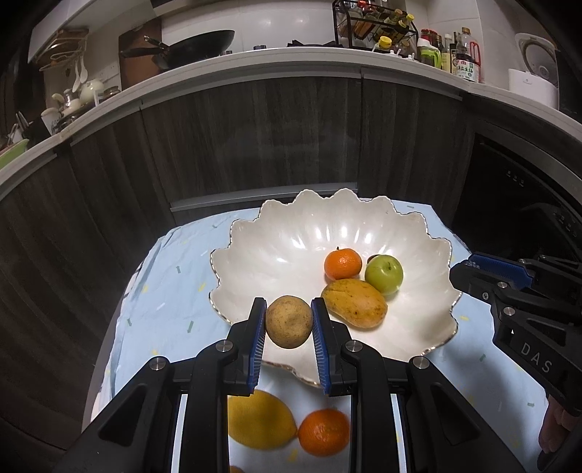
Input: How far apart are the spot at [214, 83] and the spot at [310, 324] in real space, point to point (meters)? Leave out the unit.
Output: 0.57
Input: If I'm looking through this camera, how far away is the spot at [232, 111] (meters)? Leave out the unit.
Output: 0.47
Input: Please report the distance between the lens and the spot at [310, 324]. (Unit: meters) Leave out the unit.
Output: 0.11
Input: How far into the scene is the spot at [214, 83], counting from the camera (meters)? Leave out the unit.
Output: 0.41
Input: Estimate the camera's range to the spot at [415, 388]. (Unit: meters) Leave out the unit.
Output: 0.05
Input: the depth at the spot at [258, 326] (meters)? Leave out the unit.
Output: 0.09
Input: depth from camera for the spot at [359, 309]
(Unit: meters) Leave out the unit.
Output: 0.21
